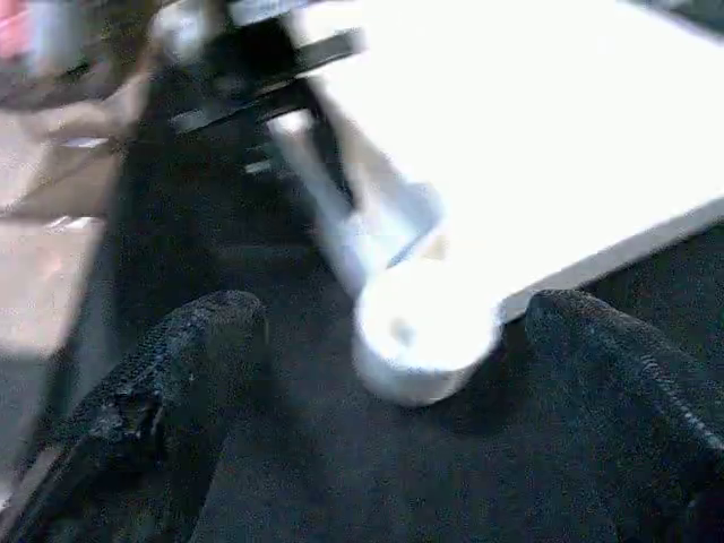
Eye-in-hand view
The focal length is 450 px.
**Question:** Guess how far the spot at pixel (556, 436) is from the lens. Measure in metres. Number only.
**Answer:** 0.201

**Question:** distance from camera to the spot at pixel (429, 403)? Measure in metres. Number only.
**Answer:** 0.205

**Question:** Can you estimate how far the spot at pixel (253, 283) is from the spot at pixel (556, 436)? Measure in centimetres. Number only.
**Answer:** 16.3

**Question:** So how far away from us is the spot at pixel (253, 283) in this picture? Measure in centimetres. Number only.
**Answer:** 23.5

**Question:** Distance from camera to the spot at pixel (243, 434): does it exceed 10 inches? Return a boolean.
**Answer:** false

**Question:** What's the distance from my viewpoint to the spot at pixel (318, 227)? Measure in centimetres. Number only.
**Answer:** 27.0

